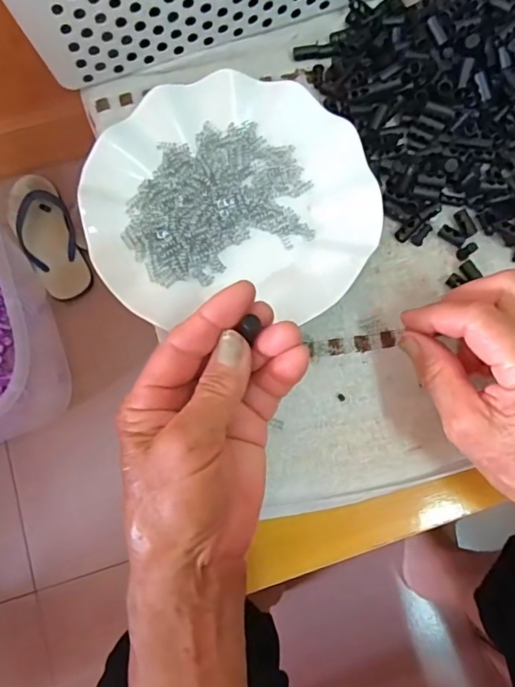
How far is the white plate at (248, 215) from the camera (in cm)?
33.5
